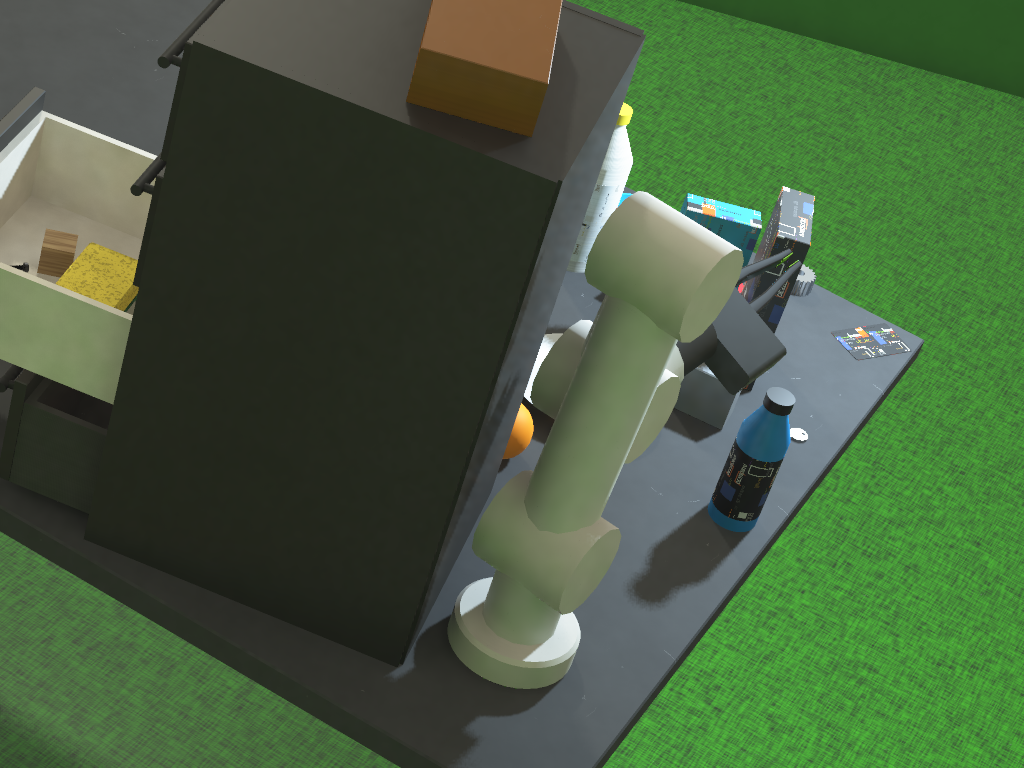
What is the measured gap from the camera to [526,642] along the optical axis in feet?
7.750

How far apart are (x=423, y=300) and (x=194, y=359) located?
0.754 ft

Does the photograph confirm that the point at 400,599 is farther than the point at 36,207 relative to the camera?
No

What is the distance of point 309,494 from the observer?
2269 mm

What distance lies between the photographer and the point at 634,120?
16.890 ft

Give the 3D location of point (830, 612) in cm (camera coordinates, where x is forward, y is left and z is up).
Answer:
(407.5, -50.5, -36.3)

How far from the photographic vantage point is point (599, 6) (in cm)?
549.5

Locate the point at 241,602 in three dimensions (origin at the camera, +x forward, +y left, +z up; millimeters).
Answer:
(2358, 248, -201)

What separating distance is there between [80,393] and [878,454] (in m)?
2.233

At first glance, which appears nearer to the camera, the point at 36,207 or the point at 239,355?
the point at 239,355

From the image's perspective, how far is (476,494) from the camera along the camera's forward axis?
7.920 feet

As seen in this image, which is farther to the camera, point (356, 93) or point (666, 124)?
point (666, 124)

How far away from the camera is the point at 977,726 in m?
3.949

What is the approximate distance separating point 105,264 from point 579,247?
68.6cm

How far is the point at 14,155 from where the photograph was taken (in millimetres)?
2419

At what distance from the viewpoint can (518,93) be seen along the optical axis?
6.745ft

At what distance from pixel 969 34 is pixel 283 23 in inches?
146.21
